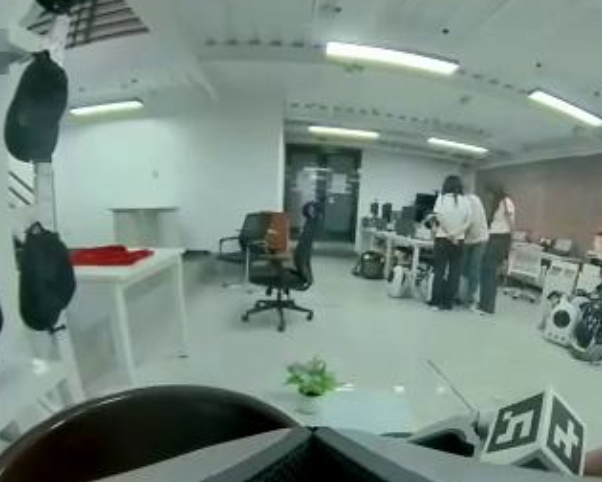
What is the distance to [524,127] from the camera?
13.320ft

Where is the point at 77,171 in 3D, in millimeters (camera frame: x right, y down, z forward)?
(-3499, -1201, 3946)

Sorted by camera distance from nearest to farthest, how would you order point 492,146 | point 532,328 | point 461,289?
point 532,328 < point 461,289 < point 492,146

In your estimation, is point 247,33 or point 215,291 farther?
point 215,291

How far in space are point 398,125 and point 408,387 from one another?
4.51 metres

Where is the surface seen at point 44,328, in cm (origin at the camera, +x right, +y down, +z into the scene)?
(-65.7, 19.8, 57.7)

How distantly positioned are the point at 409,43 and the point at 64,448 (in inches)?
145.25

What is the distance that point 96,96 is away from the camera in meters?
3.85

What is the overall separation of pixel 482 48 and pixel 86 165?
5.44 m

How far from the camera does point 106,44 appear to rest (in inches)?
113.11

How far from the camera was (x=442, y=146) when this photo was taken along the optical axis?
521.4 centimetres

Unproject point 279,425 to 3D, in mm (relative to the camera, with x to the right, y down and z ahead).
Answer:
(-16, 133, 183)

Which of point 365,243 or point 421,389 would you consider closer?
point 421,389

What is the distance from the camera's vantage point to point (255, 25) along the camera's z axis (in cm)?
266.2

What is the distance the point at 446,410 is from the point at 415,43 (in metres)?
3.38

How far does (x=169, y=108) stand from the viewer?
13.563 ft

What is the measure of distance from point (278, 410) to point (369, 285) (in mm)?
4049

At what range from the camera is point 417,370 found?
1869mm

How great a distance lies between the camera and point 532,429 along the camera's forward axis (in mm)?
154

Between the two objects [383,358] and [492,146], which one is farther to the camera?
[492,146]

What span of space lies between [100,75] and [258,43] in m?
2.37

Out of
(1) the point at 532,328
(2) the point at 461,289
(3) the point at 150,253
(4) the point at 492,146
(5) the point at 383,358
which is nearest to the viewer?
(3) the point at 150,253

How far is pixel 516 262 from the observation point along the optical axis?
13.205 feet
